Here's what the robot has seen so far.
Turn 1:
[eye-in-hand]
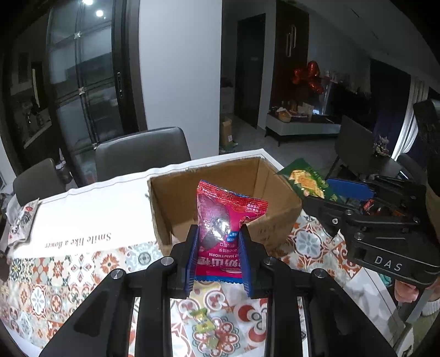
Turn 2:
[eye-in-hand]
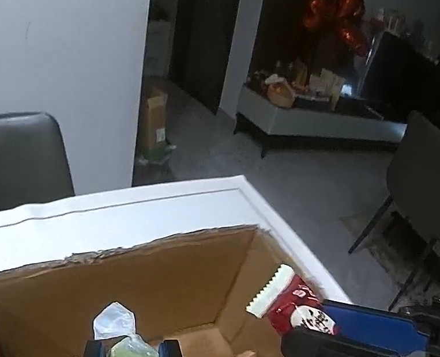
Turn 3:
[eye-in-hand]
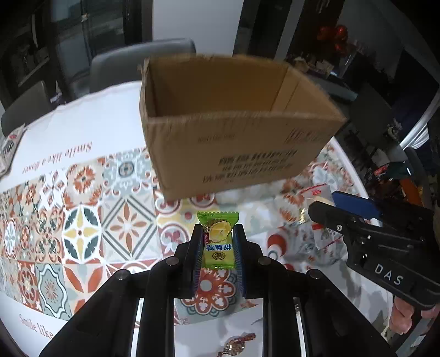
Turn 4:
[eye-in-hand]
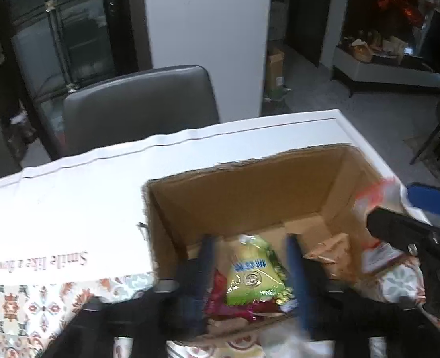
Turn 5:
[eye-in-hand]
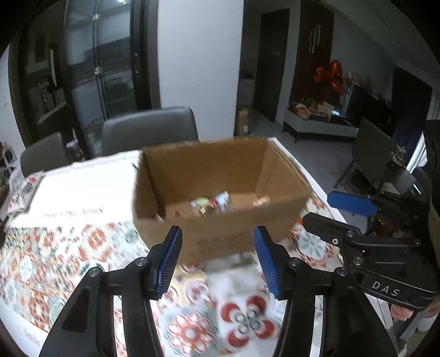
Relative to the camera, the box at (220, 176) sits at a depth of 34 cm.
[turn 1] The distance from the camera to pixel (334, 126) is 243 cm.
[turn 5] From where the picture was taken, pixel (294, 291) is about 6 cm away.
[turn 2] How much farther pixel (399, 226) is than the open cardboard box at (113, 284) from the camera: 172 cm.
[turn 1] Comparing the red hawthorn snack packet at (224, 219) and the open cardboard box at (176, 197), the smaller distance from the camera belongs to the red hawthorn snack packet.
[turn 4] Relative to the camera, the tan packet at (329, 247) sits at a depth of 29 cm.
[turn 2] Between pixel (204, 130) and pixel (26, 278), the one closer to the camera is pixel (26, 278).
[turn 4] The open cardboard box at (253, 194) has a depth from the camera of 28 cm.
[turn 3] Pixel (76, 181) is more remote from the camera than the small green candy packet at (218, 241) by 11 cm.
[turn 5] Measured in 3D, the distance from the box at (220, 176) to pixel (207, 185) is 3 cm.
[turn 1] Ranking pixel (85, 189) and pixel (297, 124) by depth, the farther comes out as pixel (297, 124).
